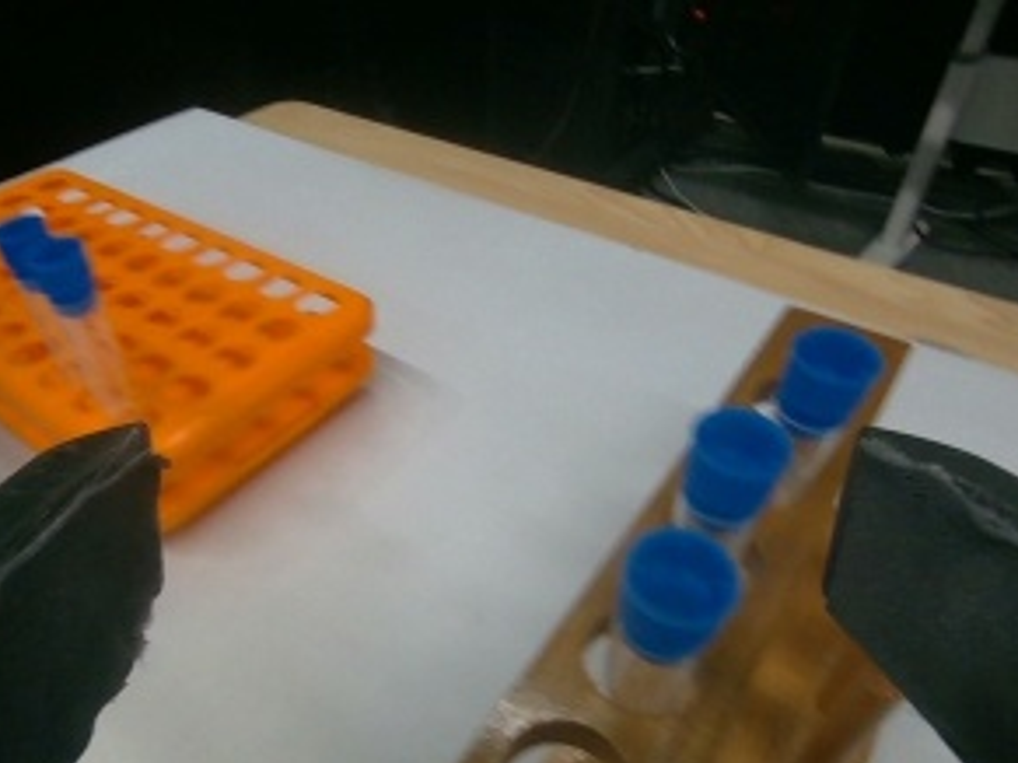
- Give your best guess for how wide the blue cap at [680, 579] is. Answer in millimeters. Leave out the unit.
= 17
